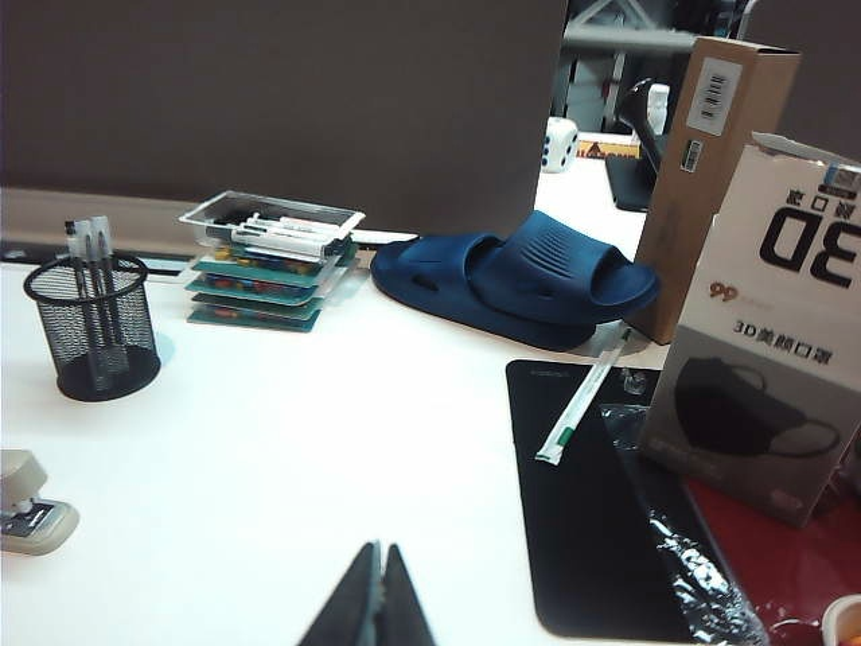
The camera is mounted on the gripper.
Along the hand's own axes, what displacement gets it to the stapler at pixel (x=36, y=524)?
Left 254 millimetres, down 237 millimetres, forward 201 millimetres

